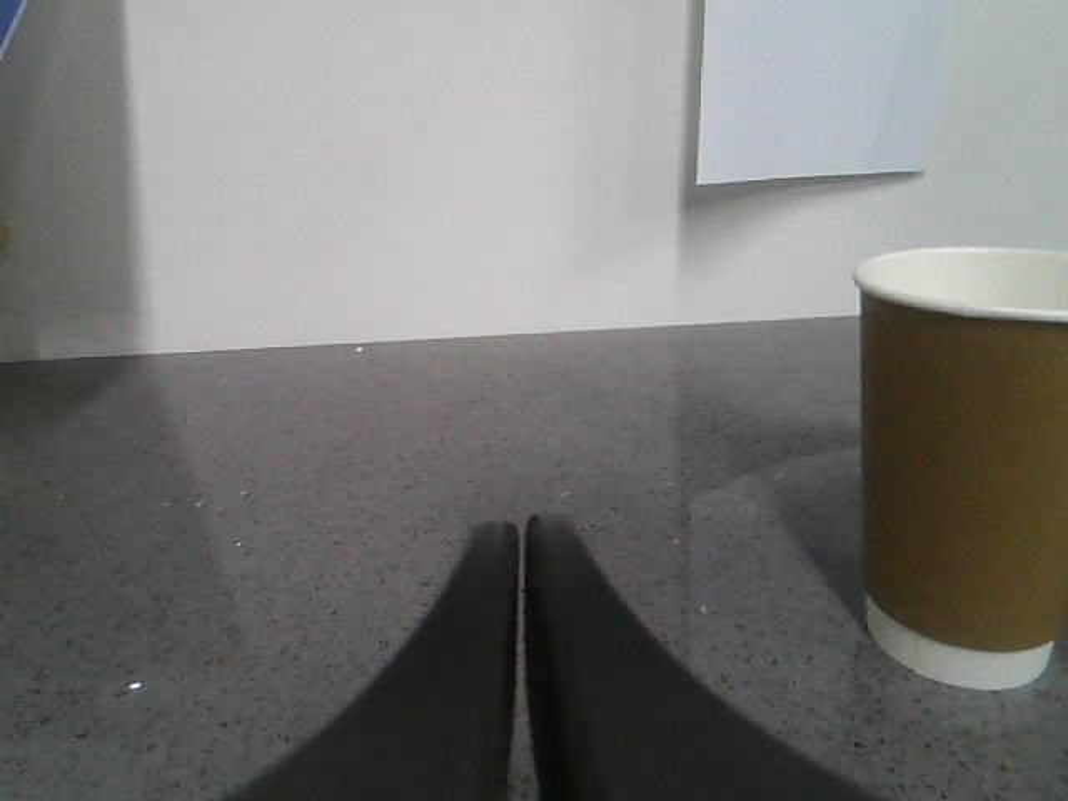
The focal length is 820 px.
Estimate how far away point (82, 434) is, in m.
0.51
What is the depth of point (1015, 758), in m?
0.24
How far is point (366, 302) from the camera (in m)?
0.69
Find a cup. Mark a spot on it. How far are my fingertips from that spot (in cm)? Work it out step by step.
Where the fingertips would meet: at (519, 572), depth: about 12.0 cm
Cup: at (960, 484), depth: about 24.3 cm
Forward = object depth - fingertip depth = 24.3 - 12.0 = 12.3 cm
Right of the fingertips: about 12.9 cm
Down from the fingertips: about 0.4 cm
Straight-line distance = sqrt(forward^2 + right^2 + down^2) = sqrt(12.3^2 + 12.9^2 + 0.4^2) = 17.8 cm
